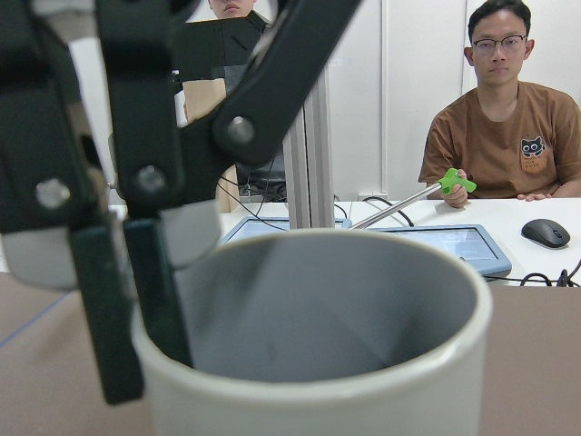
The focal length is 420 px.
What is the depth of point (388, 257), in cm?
13.4
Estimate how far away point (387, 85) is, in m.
2.32
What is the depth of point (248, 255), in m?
0.14
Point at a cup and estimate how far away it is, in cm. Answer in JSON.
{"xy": [329, 331], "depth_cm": 14.1}
